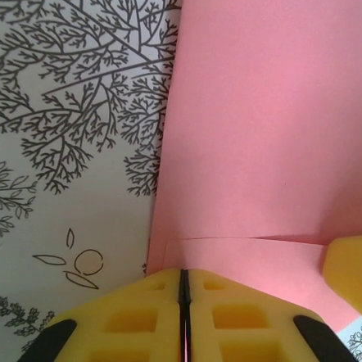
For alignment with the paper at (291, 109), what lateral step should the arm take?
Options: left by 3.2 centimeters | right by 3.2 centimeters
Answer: right by 3.2 centimeters
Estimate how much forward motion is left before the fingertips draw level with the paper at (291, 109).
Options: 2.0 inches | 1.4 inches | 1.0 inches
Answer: 1.0 inches
